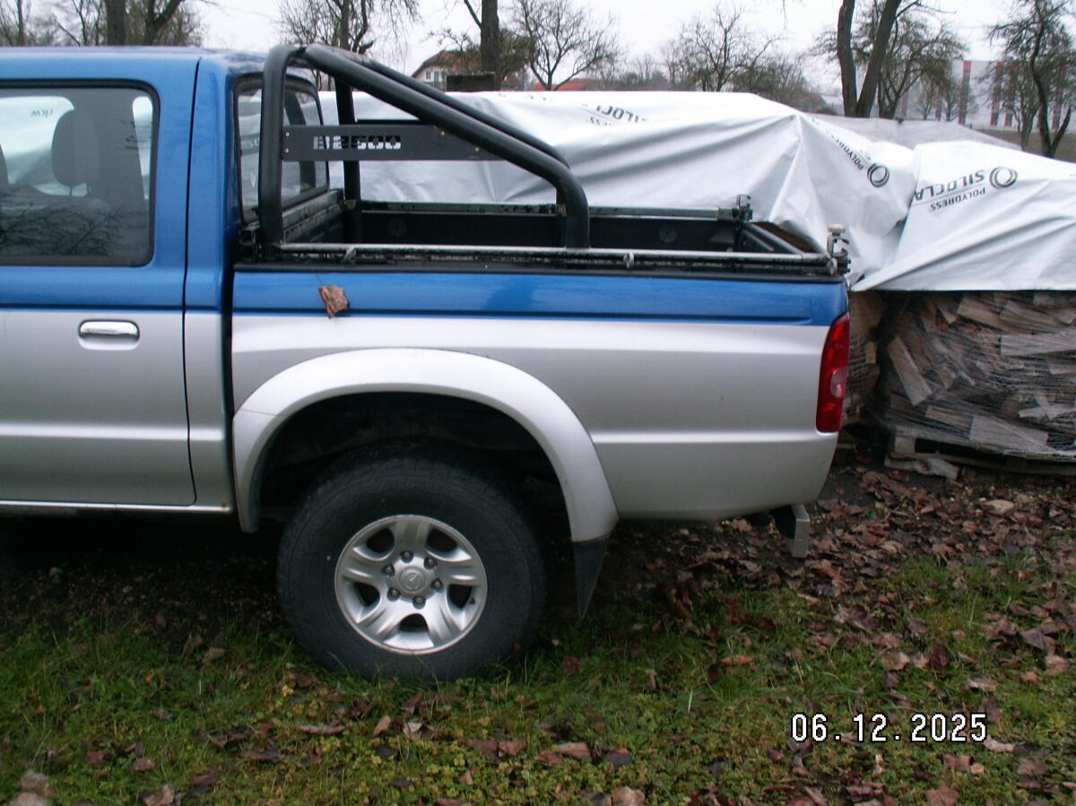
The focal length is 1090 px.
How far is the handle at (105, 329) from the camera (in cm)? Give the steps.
Edge pixels: (78, 329), (139, 330)
Real size ≈ 15.4 cm
Apparent size = √((139 − 78)² + (330 − 329)²) = 61 px
Depth = focal length × real size / apparent size = 1090 × 15.4 / 61 = 275.2 cm
